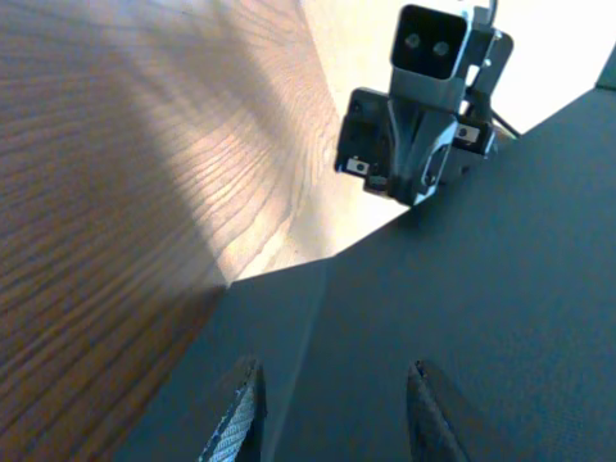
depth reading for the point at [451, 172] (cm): 27.7
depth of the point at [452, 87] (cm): 26.3
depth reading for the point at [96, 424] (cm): 18.5
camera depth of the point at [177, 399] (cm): 21.1
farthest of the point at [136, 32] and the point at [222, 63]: point at [222, 63]
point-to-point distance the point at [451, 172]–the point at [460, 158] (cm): 1.1
